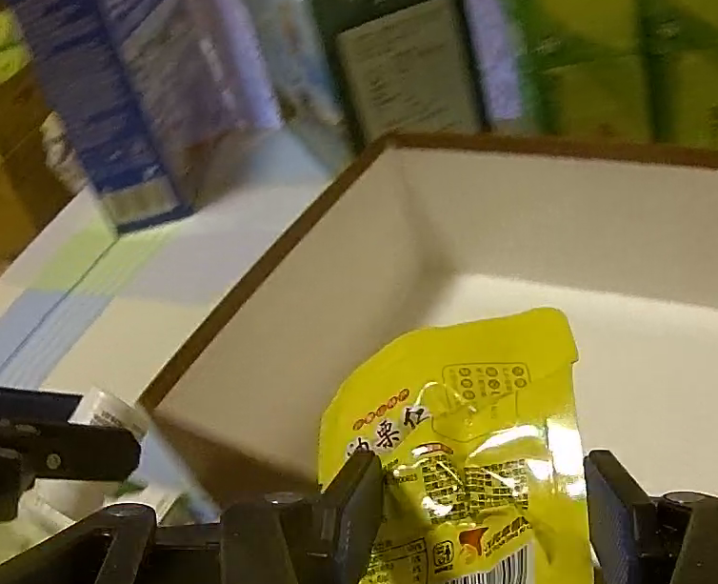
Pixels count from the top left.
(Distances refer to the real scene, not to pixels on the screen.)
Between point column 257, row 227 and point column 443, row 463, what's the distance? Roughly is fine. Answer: 53 cm
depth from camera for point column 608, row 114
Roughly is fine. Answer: 45 cm
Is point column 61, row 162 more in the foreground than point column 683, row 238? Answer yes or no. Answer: No
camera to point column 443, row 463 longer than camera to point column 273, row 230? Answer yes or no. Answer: No
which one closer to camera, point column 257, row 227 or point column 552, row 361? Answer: Point column 552, row 361
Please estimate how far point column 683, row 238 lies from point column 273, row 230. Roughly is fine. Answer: 36 cm
